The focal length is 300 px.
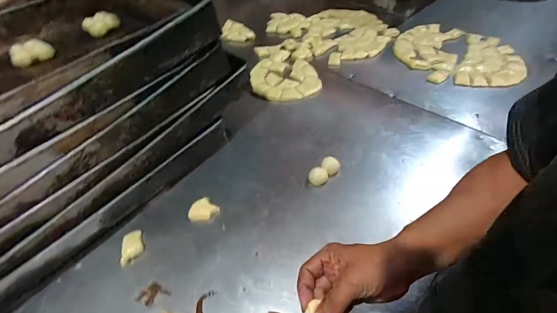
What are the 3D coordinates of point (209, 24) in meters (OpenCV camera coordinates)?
(-0.115, -0.220, 0.508)

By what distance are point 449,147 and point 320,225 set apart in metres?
0.326

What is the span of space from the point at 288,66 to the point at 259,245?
0.537 metres

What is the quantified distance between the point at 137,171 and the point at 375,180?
43.5 centimetres

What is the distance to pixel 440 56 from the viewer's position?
0.803 meters

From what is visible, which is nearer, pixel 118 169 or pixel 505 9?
pixel 118 169

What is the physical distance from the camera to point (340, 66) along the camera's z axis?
33.15 inches

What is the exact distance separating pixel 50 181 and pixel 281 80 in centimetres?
54.4

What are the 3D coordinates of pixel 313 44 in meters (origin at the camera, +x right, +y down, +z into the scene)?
(0.106, -0.337, 0.916)

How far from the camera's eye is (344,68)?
83.8cm

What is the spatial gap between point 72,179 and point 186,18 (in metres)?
0.293

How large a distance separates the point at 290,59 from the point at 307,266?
68.8 cm

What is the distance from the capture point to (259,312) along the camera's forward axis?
441 millimetres

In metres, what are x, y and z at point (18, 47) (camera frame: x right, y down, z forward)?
(-0.462, -0.194, 0.548)

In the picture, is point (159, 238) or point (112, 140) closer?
point (112, 140)

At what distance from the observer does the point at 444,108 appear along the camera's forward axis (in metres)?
0.697

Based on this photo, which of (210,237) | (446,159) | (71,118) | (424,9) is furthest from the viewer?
(424,9)

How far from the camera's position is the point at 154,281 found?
49.4 cm

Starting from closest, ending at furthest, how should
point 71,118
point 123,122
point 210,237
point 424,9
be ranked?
point 71,118 → point 123,122 → point 210,237 → point 424,9

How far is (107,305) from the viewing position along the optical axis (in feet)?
1.555

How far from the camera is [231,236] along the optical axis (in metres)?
0.536

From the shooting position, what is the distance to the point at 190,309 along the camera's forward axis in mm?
460

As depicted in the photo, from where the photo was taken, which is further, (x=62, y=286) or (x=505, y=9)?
(x=505, y=9)
